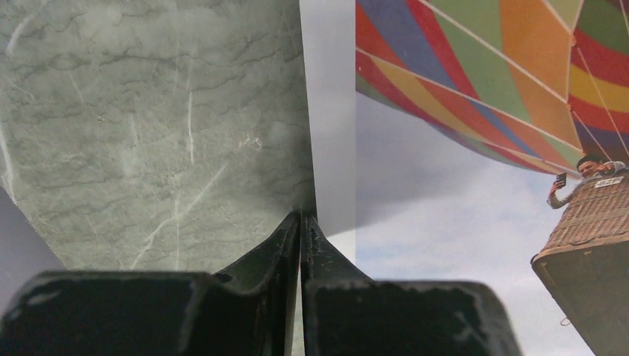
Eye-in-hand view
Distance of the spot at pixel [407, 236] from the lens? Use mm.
156 mm

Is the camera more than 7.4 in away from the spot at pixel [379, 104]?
No

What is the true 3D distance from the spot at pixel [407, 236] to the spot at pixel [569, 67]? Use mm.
92 mm

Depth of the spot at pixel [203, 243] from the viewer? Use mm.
163 mm

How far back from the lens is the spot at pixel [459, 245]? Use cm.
16.0 cm

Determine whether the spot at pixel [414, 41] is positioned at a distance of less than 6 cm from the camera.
No

